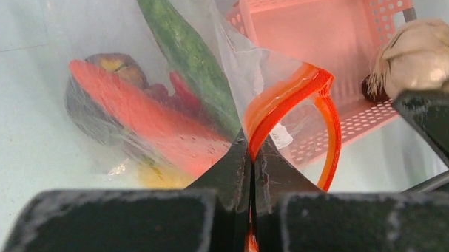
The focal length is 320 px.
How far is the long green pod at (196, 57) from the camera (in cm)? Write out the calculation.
Actual span ≈ 4.5 cm
Opposite edges: (176, 71), (209, 49)
Span in the image = sqrt((209 - 176)^2 + (71 - 49)^2) = 40 px
Distance = focal length * actual span / span in the image = 320 * 4.5 / 40 = 36.0 cm
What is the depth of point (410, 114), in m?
0.180
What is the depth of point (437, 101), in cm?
16.7
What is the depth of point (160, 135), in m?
0.330
